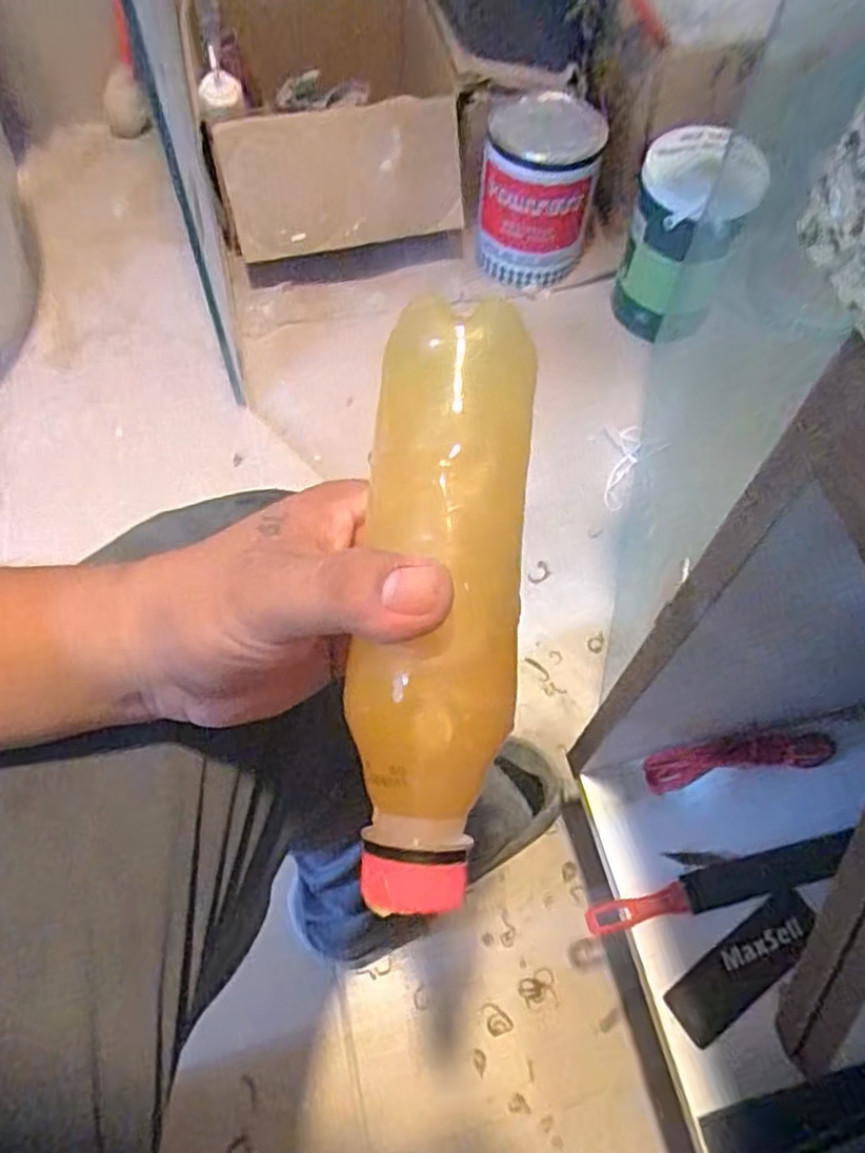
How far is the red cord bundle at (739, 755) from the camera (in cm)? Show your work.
Edge pixels: (643, 774), (834, 741)
Actual span: about 15.8 cm
Span in pixels = sqrt((834 - 643)^2 + (774 - 741)^2) = 194 px
Focal length: about 750 px
Depth = focal length * actual span / span in pixels = 750 * 15.8 / 194 = 61.1 cm
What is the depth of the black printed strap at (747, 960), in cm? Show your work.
Edge pixels: (681, 1026), (809, 906)
Actual span: about 13.0 cm
Span in pixels = sqrt((809 - 681)^2 + (1026 - 906)^2) = 175 px
Depth = focal length * actual span / span in pixels = 750 * 13.0 / 175 = 55.7 cm
